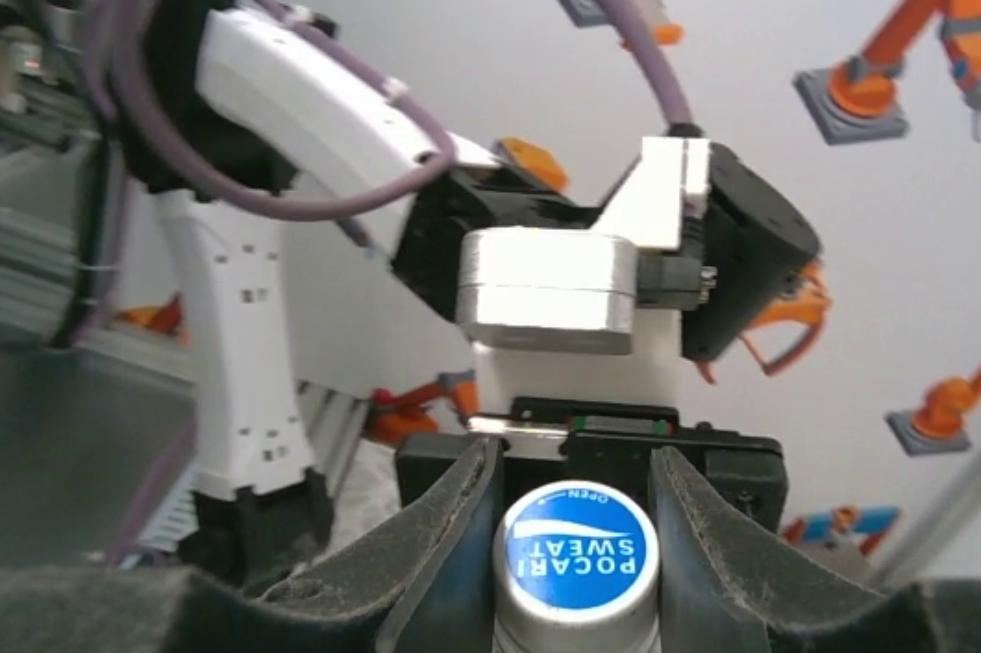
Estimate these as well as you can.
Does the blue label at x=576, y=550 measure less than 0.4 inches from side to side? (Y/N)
N.
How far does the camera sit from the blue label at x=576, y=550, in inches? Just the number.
4.8
